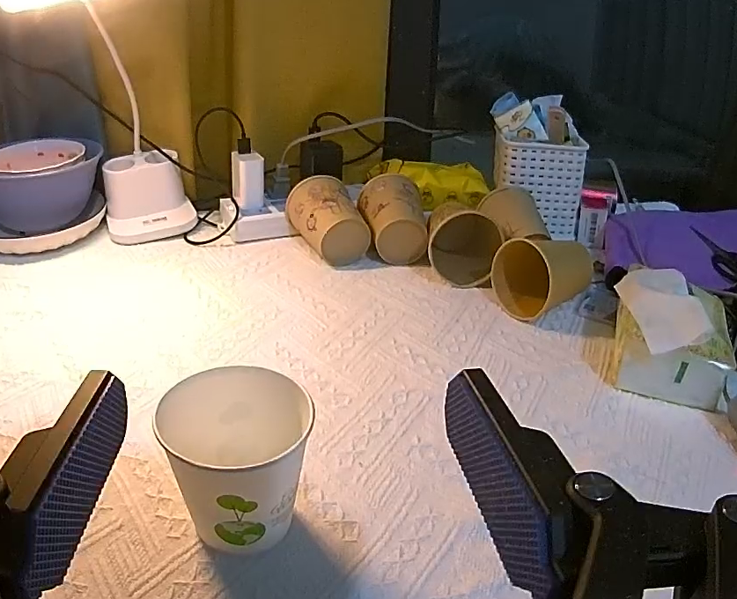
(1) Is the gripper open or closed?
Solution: open
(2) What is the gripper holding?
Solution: nothing
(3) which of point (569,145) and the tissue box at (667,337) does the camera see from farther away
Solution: It would be point (569,145).
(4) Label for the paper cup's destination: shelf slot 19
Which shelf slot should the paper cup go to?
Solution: slot 19
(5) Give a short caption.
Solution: Paper cups on a lamp-lit table
